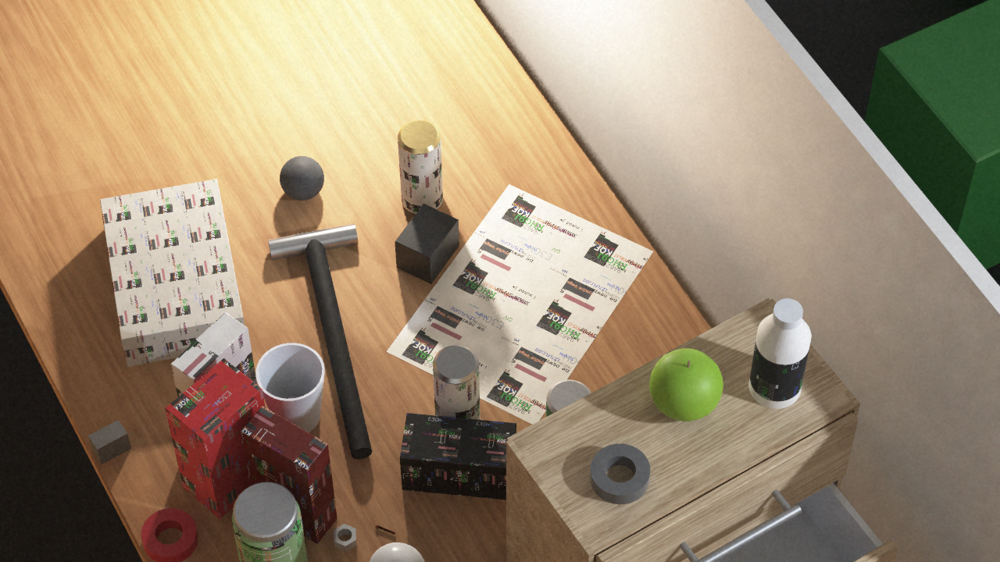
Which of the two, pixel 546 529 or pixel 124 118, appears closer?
pixel 546 529

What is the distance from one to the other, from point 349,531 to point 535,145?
2.015ft

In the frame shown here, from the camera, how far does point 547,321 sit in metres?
2.86

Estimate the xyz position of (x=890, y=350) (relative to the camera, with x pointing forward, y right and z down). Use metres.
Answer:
(2.607, 0.438, 0.078)

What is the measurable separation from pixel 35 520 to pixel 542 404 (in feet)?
3.70

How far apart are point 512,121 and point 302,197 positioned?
0.991 ft

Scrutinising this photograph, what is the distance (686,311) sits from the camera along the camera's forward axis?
286.4 cm

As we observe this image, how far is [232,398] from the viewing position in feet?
8.47

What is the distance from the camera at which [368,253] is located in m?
2.92

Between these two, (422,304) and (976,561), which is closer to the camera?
(976,561)

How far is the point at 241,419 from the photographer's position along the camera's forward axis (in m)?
2.59

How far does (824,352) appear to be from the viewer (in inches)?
109.37

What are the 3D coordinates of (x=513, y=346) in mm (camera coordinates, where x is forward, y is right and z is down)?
(2835, 17, 80)

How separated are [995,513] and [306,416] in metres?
0.80

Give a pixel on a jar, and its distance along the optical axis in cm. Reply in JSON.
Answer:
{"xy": [268, 524], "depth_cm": 253.7}

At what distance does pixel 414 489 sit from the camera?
2716 mm

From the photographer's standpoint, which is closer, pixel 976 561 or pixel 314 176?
pixel 976 561

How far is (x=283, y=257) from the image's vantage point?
2.90 meters
